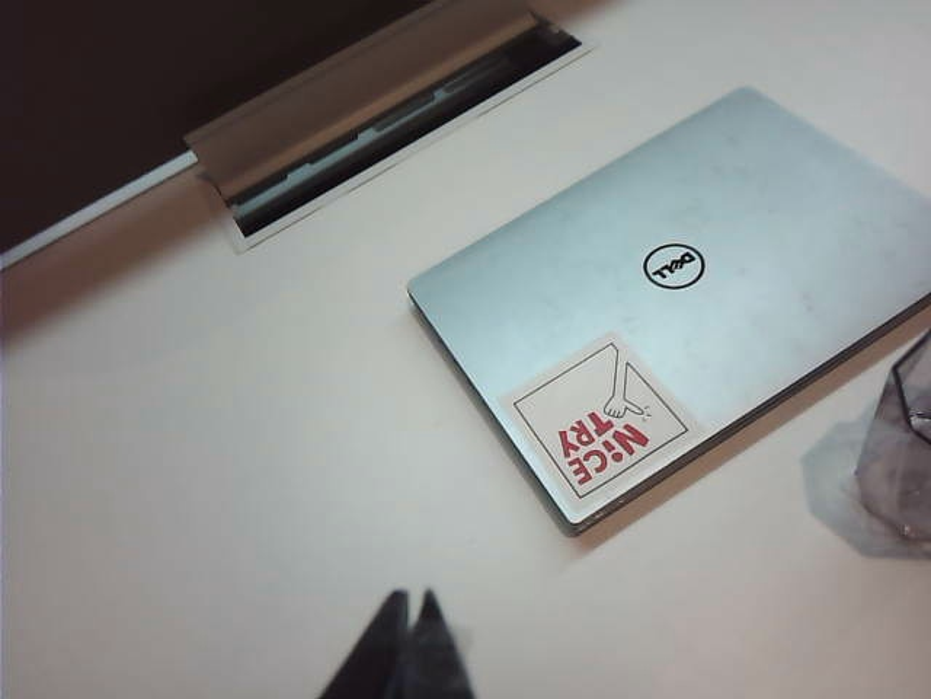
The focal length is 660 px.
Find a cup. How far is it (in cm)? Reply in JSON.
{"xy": [895, 466], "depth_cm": 37.2}
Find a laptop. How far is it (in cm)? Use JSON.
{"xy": [684, 291], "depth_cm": 44.4}
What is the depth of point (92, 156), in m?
0.605
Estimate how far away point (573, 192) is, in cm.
51.6
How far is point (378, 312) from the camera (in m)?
0.517
